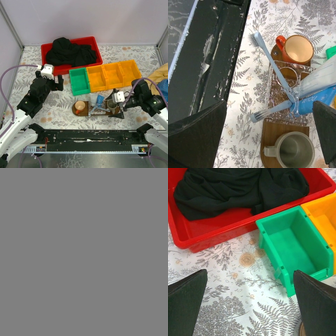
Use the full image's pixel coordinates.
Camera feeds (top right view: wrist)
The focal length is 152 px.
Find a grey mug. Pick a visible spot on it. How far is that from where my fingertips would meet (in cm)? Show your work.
Where the fingertips would meet: pixel (269, 104), depth: about 14.9 cm
Grey mug: pixel (294, 151), depth: about 29.7 cm
Ahead = object depth - fingertip depth = 29.7 - 14.9 = 14.8 cm
Right of the fingertips: about 4.9 cm
Down from the fingertips: about 11.1 cm
Total distance = sqrt(ahead^2 + right^2 + down^2) = sqrt(14.8^2 + 4.9^2 + 11.1^2) = 19.1 cm
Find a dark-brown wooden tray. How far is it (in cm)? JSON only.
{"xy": [274, 134], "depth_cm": 30.7}
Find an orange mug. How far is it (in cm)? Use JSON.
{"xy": [299, 49], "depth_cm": 31.9}
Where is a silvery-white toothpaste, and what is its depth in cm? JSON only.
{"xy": [327, 72], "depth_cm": 21.2}
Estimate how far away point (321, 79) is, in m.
0.220
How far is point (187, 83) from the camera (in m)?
0.327
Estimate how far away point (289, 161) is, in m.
0.280
